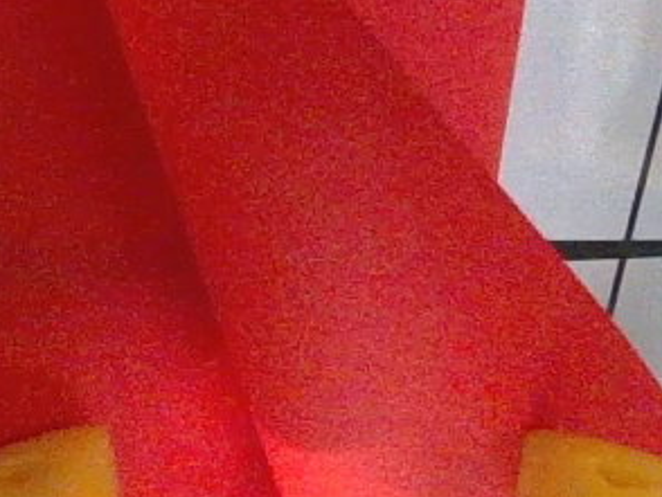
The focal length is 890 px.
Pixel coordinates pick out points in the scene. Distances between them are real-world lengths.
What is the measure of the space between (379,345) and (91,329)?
30 millimetres

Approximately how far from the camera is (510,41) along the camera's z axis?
0.435 feet

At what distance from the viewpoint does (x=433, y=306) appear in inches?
3.80

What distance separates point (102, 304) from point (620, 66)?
0.367 ft

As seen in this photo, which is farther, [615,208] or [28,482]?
[615,208]

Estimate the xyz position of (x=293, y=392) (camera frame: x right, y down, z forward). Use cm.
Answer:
(-0.4, 1.6, 10.1)

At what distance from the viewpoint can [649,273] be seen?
0.200 m

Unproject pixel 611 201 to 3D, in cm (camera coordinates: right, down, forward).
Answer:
(5.5, -0.9, 17.6)

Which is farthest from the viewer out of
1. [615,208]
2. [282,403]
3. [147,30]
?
[615,208]

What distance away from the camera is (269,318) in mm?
96

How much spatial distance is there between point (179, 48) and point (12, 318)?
3.0 centimetres

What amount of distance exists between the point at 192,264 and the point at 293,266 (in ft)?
0.042

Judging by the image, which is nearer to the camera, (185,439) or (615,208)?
(185,439)

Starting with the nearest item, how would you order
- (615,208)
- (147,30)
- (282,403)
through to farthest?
(147,30) < (282,403) < (615,208)

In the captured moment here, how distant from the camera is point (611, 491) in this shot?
79 mm

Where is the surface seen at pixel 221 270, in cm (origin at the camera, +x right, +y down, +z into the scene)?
(-1.1, 0.2, 9.3)

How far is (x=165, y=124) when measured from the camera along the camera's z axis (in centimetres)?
8.4

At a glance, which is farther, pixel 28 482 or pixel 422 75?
pixel 422 75

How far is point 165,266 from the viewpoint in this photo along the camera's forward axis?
96mm

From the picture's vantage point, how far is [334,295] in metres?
0.095

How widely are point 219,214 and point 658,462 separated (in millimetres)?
47

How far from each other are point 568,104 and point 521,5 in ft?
0.086

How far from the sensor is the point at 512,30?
0.434ft
